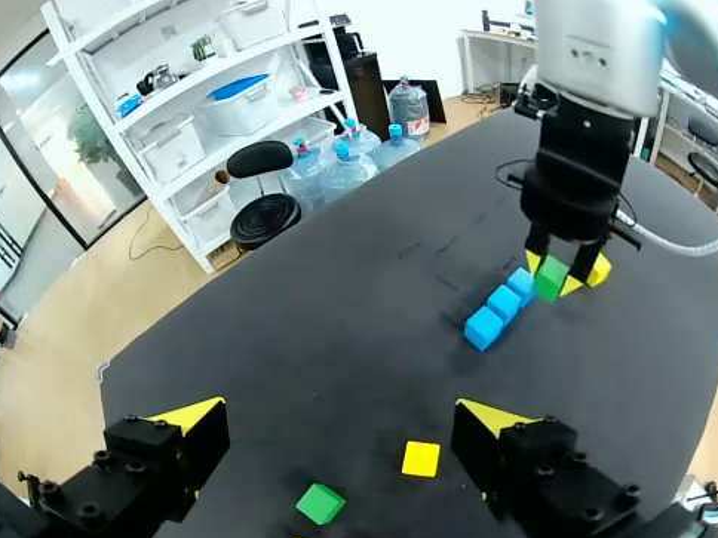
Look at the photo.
What's the depth of point (171,243) in this frame?
=> 191.2cm.
Which one is less deep in the scene, point (555,392) or point (103,384)?
=> Point (555,392).
What's the depth of point (377,28) in this frame?
=> 177.6cm.
Say whether point (355,286) sits closer to the lens than point (425,334) does. Reply YES or NO.
=> NO.
What distance is point (509,211) from the camera at?
=> 44.5cm.
Say how far point (509,211) is from point (425,334).
=> 25.3cm.
